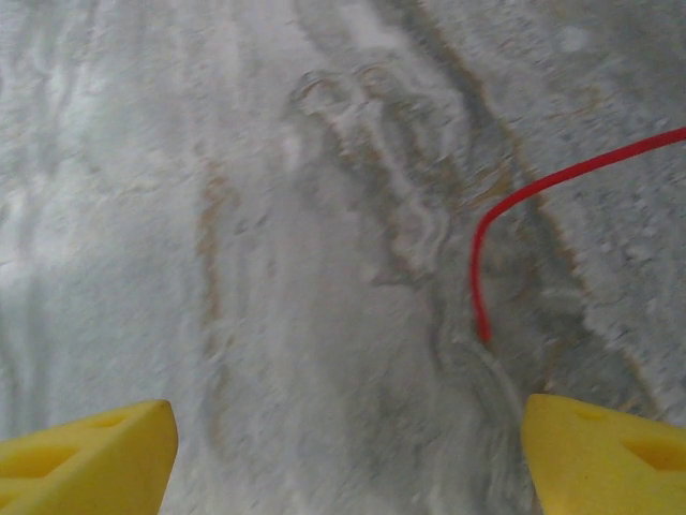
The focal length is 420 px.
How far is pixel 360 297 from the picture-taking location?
0.16 meters

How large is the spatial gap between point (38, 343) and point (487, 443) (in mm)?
205

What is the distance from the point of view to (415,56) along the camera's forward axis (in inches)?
6.78

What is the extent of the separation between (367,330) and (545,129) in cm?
9.7

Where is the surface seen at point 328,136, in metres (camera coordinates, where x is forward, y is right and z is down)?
(0.176, -0.007, -0.051)

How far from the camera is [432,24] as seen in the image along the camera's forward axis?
0.17m

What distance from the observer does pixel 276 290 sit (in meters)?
0.17

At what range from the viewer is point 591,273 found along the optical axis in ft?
0.45

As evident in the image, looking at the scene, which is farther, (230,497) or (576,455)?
(230,497)

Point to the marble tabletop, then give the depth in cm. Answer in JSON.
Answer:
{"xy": [268, 268], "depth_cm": 17.1}

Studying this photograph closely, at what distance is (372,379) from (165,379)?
8.9cm

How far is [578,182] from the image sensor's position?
0.469 feet

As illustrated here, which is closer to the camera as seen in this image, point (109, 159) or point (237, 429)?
point (237, 429)

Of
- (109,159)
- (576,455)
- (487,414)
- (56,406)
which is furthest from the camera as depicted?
(109,159)

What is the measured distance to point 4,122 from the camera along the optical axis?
24.3cm

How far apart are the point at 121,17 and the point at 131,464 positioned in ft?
0.81

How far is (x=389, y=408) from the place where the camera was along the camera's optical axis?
5.72 inches

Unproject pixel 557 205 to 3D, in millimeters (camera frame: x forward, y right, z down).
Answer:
(143, 74, -18)

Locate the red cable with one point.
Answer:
(513, 199)
